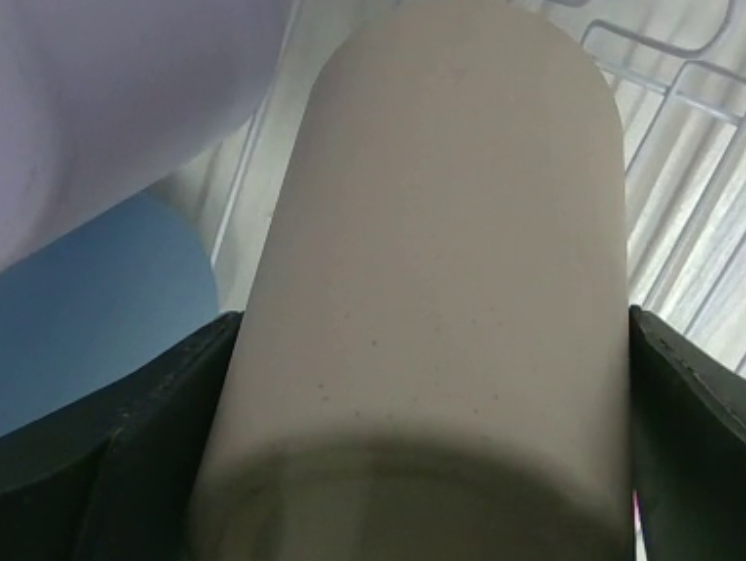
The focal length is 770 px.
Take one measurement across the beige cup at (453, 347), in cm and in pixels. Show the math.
Actual size ~ 5.9 cm
Edges: (234, 353), (625, 343)
Apparent size = sqrt((625 - 234)**2 + (353 - 343)**2) = 391 px
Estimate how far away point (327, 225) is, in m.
0.12
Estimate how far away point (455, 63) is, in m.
0.15
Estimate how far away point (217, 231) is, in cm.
28.2
